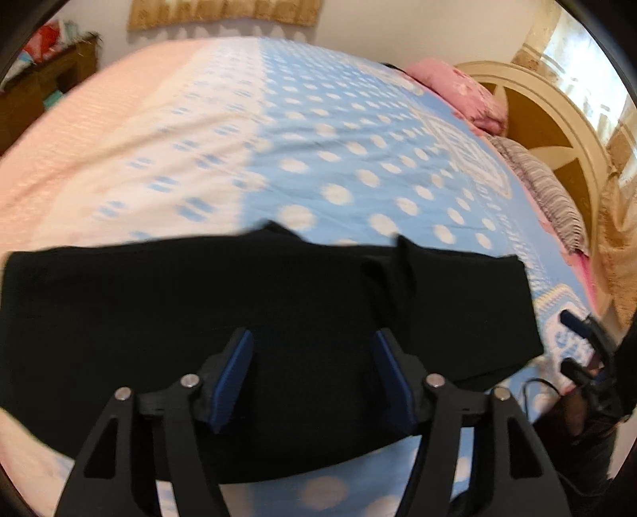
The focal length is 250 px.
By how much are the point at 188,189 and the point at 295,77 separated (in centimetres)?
44.2

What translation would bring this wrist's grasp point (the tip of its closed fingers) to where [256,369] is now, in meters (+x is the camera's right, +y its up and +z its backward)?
(-0.032, -0.023, -0.003)

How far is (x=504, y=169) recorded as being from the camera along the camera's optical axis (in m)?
0.555

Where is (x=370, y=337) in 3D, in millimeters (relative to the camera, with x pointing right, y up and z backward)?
(42, -46, -164)

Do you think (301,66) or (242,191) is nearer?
(242,191)

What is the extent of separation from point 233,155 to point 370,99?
41.2cm

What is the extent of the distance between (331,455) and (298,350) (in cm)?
7.3

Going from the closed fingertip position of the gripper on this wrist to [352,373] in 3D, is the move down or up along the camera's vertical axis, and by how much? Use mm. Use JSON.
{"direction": "down", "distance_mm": 32}

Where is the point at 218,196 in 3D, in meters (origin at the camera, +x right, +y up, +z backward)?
(-0.083, 0.067, -0.200)

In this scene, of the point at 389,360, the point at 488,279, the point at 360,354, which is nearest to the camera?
the point at 389,360

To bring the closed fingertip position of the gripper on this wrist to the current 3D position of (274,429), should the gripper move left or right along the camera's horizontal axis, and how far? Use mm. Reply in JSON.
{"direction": "left", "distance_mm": 21}

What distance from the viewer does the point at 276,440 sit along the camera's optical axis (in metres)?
0.115

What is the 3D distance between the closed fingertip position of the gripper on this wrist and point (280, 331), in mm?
26

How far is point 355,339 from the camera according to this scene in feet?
0.524

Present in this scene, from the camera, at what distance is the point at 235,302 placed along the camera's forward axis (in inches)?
5.85

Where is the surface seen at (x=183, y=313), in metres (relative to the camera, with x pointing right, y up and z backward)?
(-0.079, -0.026, -0.134)

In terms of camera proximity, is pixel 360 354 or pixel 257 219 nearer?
pixel 360 354

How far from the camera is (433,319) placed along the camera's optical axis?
0.183 meters

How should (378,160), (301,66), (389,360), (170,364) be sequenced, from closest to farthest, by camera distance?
(389,360)
(170,364)
(378,160)
(301,66)

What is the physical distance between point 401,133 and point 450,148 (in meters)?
0.169

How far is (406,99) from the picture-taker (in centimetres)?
57.3

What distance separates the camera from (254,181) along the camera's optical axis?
0.219 m

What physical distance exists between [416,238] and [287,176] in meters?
0.150

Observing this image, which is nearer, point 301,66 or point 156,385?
point 156,385

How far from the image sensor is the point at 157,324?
0.126 m

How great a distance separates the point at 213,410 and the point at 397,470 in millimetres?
159

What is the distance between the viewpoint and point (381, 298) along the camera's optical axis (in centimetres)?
17.7
